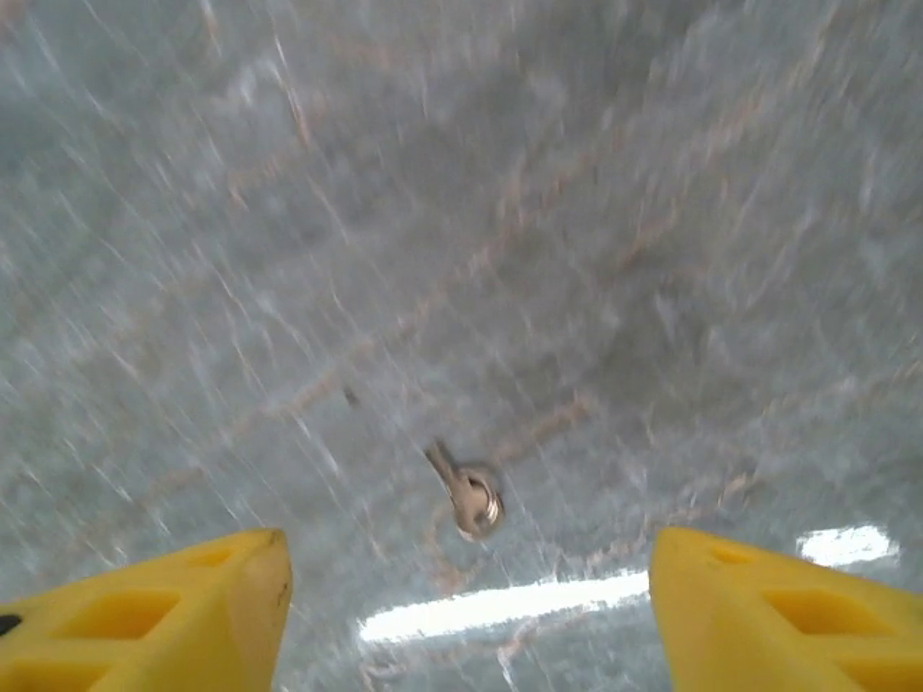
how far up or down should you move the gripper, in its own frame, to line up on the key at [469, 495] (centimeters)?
4.0cm down
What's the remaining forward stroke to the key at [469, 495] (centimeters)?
6.0cm
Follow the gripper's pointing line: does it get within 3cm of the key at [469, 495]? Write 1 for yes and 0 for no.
0
